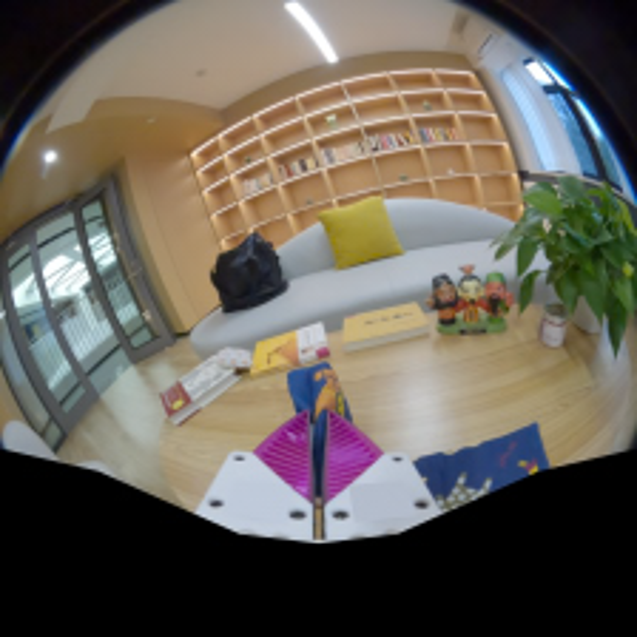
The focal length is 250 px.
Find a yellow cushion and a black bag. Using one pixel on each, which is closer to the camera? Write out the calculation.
Yellow cushion: pixel (362, 231), depth ≈ 133.8 cm
Black bag: pixel (248, 274), depth ≈ 118.1 cm
Depths: 118.1 < 133.8
Closer: black bag
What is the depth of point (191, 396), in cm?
51.9
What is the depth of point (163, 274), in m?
2.159
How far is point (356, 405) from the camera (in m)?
0.416
